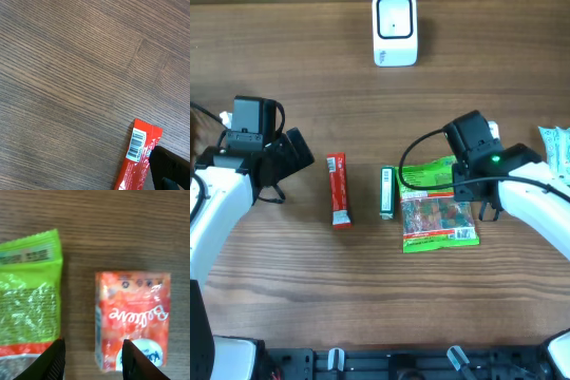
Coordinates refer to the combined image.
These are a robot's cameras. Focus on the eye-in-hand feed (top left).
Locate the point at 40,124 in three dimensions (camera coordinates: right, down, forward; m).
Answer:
(-0.053, 0.029, 0.160)

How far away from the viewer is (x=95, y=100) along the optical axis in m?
0.18

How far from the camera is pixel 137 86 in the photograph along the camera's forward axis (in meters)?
0.19

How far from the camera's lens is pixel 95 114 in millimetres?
178

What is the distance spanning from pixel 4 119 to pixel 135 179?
0.490 ft

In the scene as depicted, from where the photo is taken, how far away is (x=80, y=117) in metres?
0.17

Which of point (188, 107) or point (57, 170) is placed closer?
point (57, 170)

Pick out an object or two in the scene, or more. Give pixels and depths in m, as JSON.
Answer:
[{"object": "red stick-shaped wrapper", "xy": [136, 158], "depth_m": 0.189}]

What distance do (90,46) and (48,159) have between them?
0.391 ft

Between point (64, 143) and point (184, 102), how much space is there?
0.14 m

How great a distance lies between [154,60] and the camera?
197 mm

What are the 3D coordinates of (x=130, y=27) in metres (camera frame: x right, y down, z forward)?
(0.035, -0.070, 0.186)

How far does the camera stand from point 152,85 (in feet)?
0.65

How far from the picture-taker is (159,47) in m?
0.20

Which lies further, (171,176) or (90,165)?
(90,165)

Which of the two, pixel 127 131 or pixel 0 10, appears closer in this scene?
pixel 0 10

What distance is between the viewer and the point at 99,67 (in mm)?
177

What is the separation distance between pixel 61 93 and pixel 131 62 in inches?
3.16
